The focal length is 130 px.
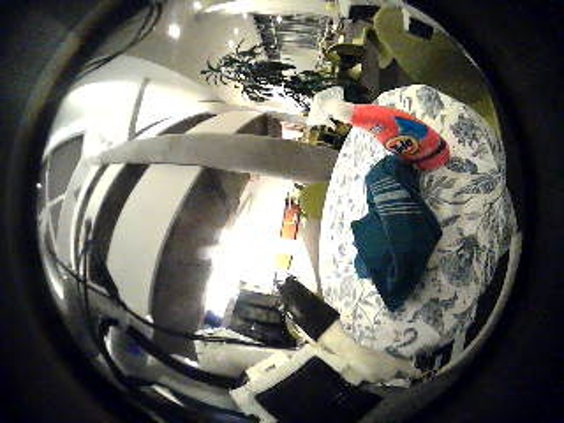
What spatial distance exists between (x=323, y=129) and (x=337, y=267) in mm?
3028

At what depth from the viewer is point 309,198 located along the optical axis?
1.583 metres

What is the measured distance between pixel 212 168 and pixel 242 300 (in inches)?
142.44

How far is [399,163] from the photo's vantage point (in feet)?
0.688

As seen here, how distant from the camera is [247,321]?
9.854 ft

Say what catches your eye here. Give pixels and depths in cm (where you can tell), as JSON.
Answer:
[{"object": "bright doorway", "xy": [238, 265]}, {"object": "table", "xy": [462, 212]}, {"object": "leafy plant", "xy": [265, 74]}, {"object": "bottle", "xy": [399, 134]}, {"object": "teal cloth", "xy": [395, 233], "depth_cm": 18.0}]

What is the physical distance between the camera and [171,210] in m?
1.547

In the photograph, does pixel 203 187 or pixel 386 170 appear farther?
pixel 203 187

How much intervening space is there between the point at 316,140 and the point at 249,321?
502.6cm

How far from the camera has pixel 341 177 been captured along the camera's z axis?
703 mm

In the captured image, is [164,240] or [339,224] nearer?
[339,224]

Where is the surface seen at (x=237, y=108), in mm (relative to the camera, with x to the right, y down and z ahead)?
(-1516, -3551, 3914)

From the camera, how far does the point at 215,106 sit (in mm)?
3748

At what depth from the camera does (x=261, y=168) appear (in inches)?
70.94

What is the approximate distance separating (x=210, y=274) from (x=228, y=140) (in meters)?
2.936

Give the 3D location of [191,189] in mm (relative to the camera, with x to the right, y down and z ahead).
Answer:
(-1308, -288, 1751)

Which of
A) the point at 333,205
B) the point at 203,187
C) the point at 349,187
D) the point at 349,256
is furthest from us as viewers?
the point at 203,187

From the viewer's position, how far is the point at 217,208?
8.643 feet
